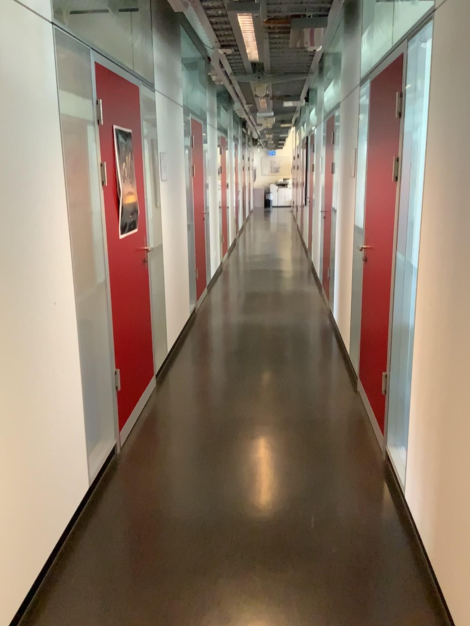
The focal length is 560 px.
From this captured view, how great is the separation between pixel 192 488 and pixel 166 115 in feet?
9.98

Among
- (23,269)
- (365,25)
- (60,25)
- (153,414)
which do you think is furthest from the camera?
(365,25)

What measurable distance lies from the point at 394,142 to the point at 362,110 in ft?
2.32

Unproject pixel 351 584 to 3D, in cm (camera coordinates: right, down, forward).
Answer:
(45, 104, 220)

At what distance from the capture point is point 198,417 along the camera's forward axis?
145 inches

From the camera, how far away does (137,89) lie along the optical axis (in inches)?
136

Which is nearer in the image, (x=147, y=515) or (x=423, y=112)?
(x=423, y=112)

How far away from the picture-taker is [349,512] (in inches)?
104

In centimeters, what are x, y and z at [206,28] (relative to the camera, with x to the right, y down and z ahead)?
(-15, -151, 295)

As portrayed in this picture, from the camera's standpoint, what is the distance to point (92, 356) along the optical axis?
112 inches

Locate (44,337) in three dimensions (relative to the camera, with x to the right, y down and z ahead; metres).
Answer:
(-0.73, 0.10, 2.17)

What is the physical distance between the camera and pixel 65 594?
85.0 inches

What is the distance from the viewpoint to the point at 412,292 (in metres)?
2.53

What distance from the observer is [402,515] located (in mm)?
2570

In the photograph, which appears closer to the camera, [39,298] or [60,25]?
[39,298]

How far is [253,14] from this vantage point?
271 cm

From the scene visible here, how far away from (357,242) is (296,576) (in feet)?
7.95

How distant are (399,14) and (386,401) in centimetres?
226

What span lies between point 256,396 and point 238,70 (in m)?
2.57

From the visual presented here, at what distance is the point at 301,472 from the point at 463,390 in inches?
53.4

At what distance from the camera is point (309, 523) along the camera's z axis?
2569 mm

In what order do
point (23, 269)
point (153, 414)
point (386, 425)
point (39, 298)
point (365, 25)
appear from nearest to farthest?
1. point (23, 269)
2. point (39, 298)
3. point (386, 425)
4. point (153, 414)
5. point (365, 25)

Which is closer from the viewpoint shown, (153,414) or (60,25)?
(60,25)
